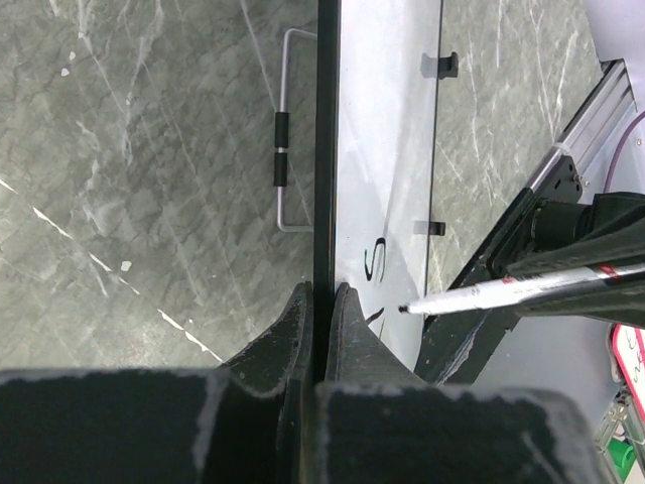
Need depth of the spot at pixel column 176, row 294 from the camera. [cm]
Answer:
31.6 centimeters
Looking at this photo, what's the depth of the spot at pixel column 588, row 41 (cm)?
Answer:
55.0 centimeters
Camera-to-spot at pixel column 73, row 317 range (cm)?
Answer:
28.4 centimeters
